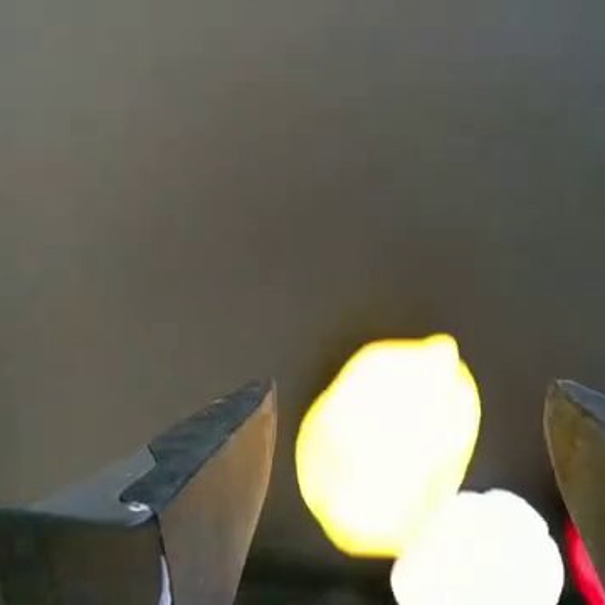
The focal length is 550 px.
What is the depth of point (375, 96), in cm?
16.4
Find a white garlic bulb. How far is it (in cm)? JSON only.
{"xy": [478, 547], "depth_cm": 17.8}
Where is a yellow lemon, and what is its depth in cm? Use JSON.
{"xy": [387, 441], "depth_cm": 16.3}
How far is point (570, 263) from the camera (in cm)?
19.7
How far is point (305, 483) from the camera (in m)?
0.183
